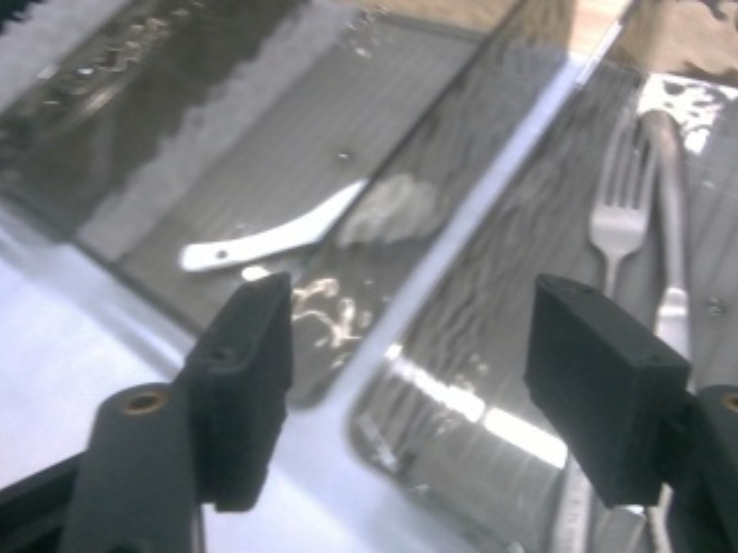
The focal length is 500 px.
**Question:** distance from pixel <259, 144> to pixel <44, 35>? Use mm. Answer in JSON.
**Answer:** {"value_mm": 216}

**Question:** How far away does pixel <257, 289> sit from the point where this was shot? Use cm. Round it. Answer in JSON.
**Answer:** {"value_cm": 9}

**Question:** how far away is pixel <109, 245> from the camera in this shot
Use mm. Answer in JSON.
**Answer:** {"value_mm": 270}

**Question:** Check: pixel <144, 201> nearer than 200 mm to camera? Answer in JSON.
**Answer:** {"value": false}

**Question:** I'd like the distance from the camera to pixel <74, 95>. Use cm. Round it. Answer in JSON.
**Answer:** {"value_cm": 26}

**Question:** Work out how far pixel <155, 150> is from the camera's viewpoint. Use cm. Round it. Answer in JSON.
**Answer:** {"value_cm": 27}

